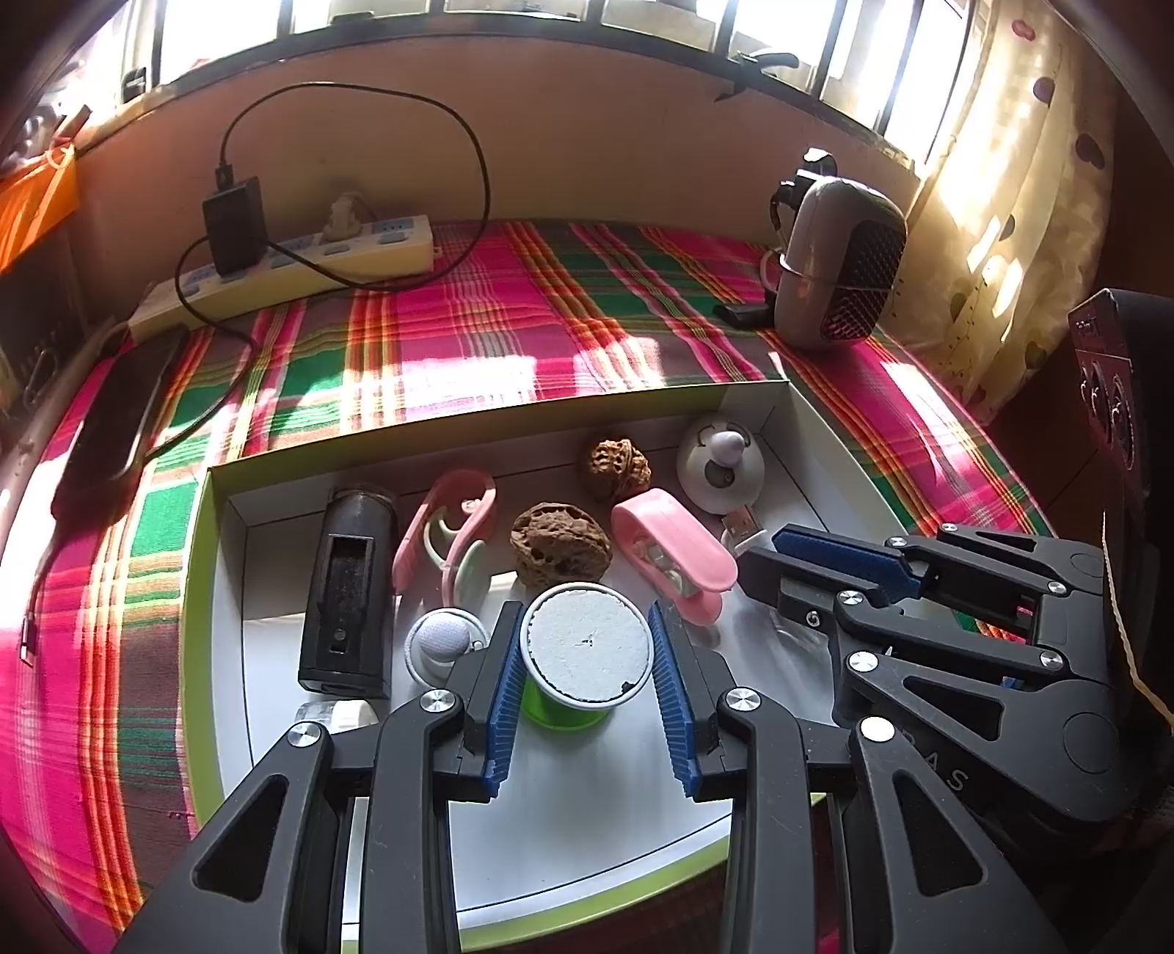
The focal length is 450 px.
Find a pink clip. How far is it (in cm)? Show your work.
Location: (658, 534)
Opposite edges: (648, 579), (703, 526)
Apparent size = √((703 − 648)² + (579 − 526)²) = 76 px
Actual size ≈ 2.6 cm
Depth = focal length × actual size / apparent size = 450 × 2.6 / 76 = 15.4 cm
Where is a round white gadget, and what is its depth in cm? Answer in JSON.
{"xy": [585, 637], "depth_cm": 10.8}
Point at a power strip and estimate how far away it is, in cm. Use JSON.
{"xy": [393, 246], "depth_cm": 25.7}
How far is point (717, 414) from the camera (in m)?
0.188
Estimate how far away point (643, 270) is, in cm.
33.6
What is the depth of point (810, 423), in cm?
18.4
